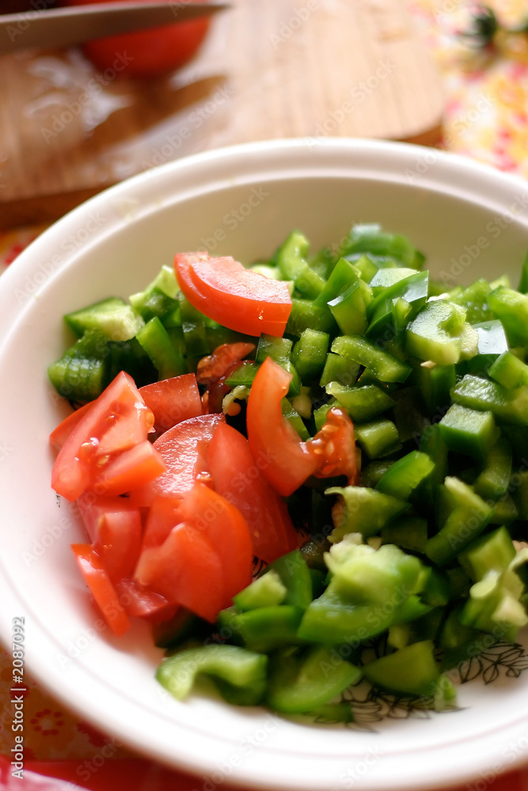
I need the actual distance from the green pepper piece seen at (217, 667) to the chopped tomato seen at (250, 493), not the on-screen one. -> I get 5.1 centimeters.
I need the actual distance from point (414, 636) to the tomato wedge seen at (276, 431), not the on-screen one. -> I get 6.9 centimeters.
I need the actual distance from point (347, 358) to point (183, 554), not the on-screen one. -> I get 7.5 centimeters.
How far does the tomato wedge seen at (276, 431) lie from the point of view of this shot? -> 28.5 centimeters from the camera.
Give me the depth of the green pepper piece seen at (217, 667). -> Looks like 26.1 centimeters.
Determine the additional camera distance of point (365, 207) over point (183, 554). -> That's about 9.5 centimeters.
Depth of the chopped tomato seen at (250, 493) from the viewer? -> That's 28.5 centimeters.
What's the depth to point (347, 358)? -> Depth: 29.3 centimeters.
